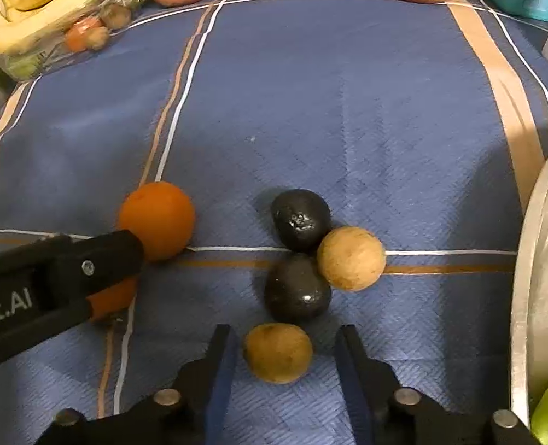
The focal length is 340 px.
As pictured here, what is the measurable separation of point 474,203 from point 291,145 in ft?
0.32

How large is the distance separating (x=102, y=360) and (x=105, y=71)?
0.23 m

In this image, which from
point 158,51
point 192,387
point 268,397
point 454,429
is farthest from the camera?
point 158,51

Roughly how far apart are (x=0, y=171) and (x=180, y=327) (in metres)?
0.23

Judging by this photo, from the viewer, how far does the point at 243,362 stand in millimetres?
129

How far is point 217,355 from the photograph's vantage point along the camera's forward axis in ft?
0.32

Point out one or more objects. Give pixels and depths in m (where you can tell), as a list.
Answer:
- clear tray (57, 53)
- small brown fruit (278, 353): 0.112 m

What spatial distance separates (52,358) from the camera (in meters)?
0.14

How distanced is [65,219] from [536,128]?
28.9 centimetres

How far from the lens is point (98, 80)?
234 mm

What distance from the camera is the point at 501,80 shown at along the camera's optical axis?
0.16m

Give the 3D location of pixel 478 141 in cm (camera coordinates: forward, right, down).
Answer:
(15.2, 10.8, -4.5)

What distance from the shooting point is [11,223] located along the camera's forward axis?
18.9 cm

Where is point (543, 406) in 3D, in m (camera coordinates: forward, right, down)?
(0.086, 0.108, 0.071)

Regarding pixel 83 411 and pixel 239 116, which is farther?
pixel 239 116

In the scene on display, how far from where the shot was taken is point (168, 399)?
0.240 feet

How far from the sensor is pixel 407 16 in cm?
20.6

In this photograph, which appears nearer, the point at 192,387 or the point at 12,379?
the point at 192,387
